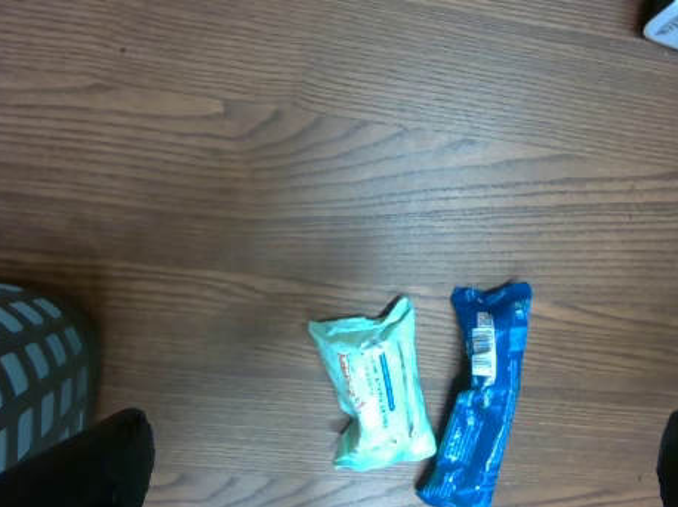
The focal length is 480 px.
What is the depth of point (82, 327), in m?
0.320
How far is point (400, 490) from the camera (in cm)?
39.8
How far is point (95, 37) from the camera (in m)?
0.325
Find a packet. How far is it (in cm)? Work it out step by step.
Position in the image: (364, 345)
Endpoints: (360, 317), (388, 465)
Apparent size = √((388 - 360)² + (465 - 317)²) = 151 px
Physical size ≈ 11.5 cm
Distance from the camera = focal length · physical size / apparent size = 480 · 11.5 / 151 = 36.6 cm
